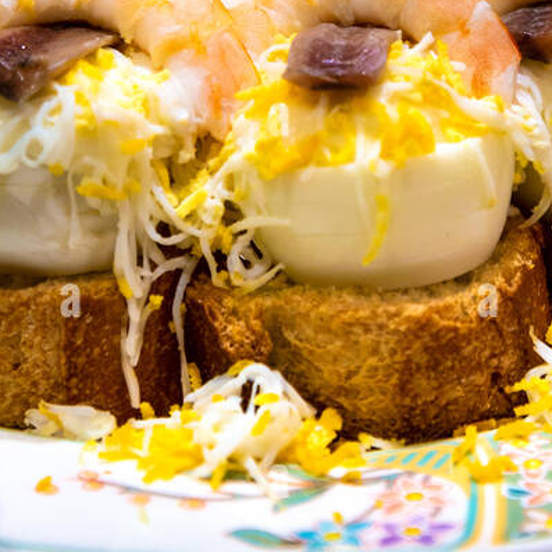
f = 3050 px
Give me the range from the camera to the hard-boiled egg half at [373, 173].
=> about 472 mm
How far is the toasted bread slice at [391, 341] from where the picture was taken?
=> about 477 mm
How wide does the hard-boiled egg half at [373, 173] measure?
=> about 47 mm
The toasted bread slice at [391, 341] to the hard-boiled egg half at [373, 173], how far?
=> about 27 mm
